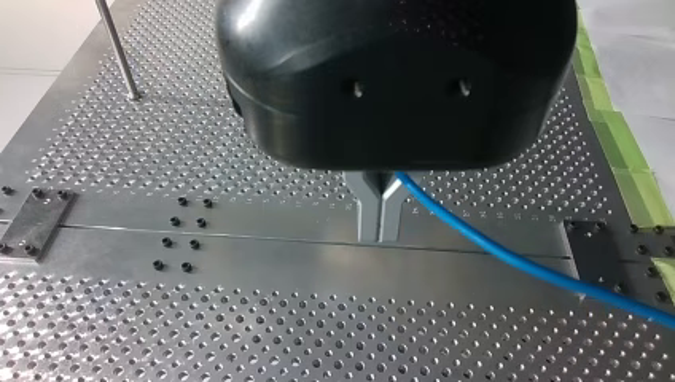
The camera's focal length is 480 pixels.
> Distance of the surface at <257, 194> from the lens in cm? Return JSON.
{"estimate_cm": 58.8}
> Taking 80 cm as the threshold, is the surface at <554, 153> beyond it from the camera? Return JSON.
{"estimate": false}
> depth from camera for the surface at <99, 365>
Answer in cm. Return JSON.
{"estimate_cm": 44.7}
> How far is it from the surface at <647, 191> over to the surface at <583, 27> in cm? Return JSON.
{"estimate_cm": 39.7}
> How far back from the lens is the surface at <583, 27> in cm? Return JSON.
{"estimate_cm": 86.0}
